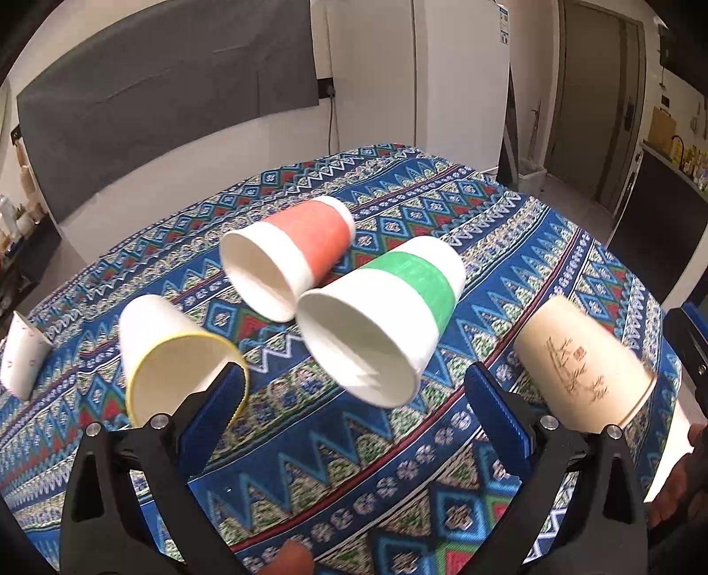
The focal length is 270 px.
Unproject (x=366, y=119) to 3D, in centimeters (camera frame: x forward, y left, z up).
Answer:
(83.6, -4.6, 60.2)

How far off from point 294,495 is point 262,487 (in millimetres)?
19

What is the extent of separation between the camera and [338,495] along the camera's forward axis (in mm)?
112

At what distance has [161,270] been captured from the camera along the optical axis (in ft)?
0.815

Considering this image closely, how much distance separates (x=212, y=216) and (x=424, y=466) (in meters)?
0.352

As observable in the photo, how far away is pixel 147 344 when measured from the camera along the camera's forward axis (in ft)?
0.309

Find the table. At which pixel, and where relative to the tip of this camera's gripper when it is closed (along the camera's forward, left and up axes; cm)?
[443,487], offset (-2.0, -4.8, -7.0)

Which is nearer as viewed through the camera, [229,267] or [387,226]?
[229,267]

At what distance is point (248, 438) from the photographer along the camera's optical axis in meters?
0.134

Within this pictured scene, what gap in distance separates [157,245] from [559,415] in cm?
42.9

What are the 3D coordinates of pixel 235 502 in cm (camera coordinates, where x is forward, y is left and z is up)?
(10.5, 6.5, -11.8)

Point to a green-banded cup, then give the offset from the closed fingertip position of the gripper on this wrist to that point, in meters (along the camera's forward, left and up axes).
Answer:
[381,319], offset (-0.025, -0.011, 0.023)

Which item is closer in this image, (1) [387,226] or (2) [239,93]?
(1) [387,226]

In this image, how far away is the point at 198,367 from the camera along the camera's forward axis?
0.128 metres

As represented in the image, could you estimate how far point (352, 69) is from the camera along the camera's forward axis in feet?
2.435

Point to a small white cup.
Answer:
[22,354]

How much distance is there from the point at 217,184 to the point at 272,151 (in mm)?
250

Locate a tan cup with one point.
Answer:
[584,367]

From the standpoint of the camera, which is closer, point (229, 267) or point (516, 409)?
point (516, 409)

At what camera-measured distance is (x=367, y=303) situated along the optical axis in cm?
11.0

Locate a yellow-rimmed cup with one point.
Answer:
(177, 358)

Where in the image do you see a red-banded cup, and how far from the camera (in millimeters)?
(288,257), 157 millimeters

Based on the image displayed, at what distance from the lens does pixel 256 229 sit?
0.157m
